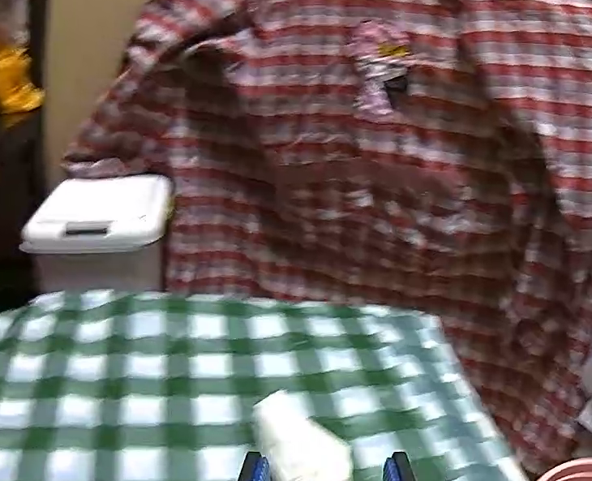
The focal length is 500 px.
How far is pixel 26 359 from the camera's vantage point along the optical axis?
15.86 inches

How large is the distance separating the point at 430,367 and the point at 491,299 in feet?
1.07

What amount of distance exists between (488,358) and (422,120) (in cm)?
39.7

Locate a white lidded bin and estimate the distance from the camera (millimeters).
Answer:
(100, 218), 639 millimeters

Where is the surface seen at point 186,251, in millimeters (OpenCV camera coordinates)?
(-185, 16, 839)

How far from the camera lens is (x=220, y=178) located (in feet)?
2.78

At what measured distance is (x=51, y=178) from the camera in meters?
0.79

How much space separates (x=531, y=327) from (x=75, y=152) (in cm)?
76.6

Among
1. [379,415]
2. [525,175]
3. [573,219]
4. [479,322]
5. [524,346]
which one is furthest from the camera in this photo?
[479,322]

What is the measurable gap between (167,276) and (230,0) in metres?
0.47

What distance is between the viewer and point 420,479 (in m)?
0.34

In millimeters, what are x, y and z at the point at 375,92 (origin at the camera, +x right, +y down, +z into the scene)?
(115, -224, 721)

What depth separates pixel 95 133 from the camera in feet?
2.48

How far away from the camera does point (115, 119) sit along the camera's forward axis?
748mm

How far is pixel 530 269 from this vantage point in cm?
62.8

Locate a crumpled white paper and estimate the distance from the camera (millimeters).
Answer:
(302, 454), 310 millimeters

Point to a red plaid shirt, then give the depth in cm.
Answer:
(408, 137), 72.3 cm

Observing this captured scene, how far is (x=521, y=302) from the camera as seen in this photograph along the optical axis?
0.65 metres

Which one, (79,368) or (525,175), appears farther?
(525,175)

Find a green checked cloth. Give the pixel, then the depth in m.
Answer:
[100, 396], 0.378 m

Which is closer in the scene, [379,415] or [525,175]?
[379,415]
